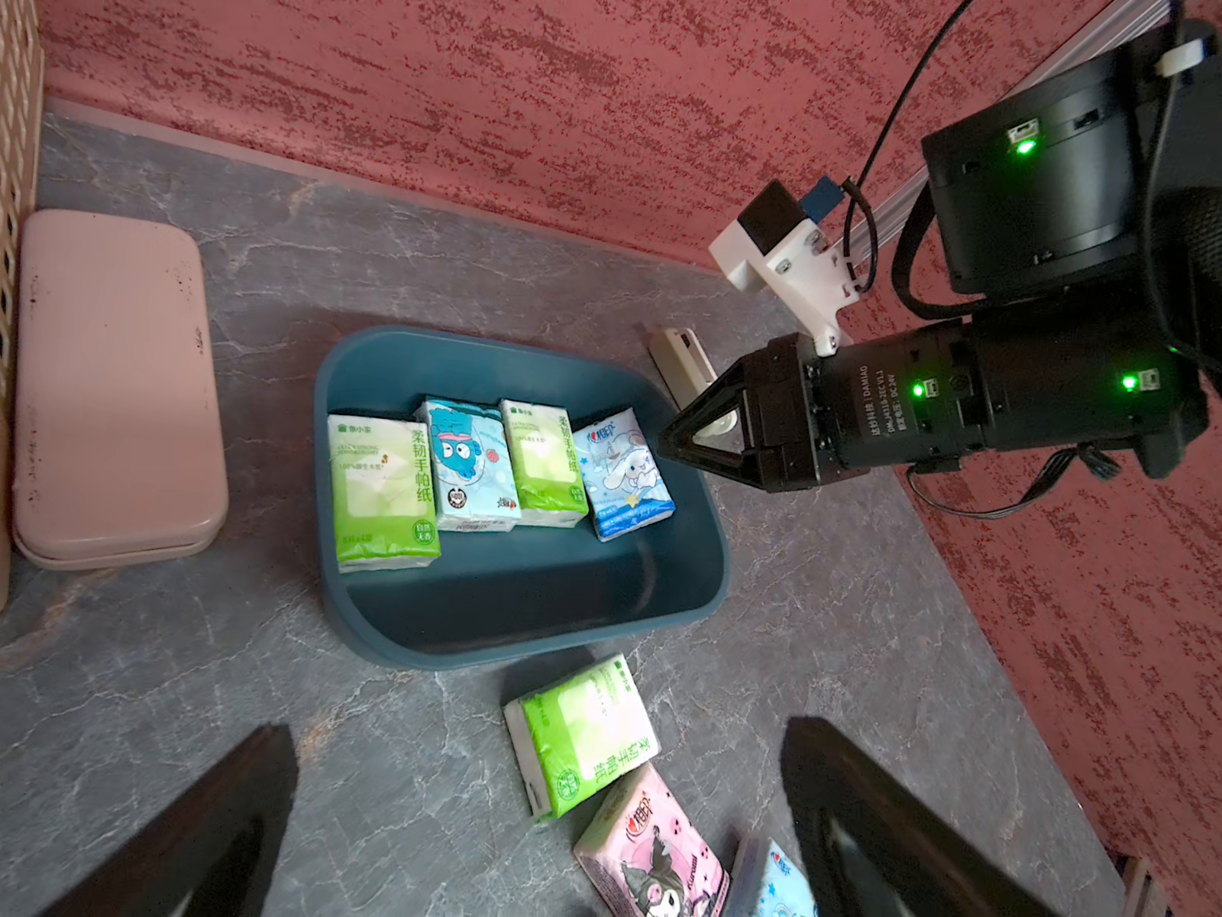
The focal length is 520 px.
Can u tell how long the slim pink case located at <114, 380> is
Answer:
About 164 millimeters.
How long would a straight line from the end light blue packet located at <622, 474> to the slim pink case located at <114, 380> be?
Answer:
About 276 millimeters.
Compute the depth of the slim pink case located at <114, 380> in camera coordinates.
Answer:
About 225 millimeters.
